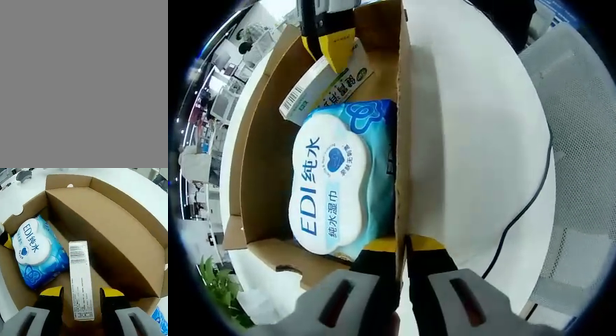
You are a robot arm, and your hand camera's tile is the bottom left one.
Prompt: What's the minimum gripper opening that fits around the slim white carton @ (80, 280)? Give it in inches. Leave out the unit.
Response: 1.1

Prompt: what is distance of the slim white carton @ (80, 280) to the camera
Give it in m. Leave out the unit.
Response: 0.112

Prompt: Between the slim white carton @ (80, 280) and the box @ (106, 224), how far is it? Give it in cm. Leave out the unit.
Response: 8.6

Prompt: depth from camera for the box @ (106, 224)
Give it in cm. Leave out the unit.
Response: 12.5

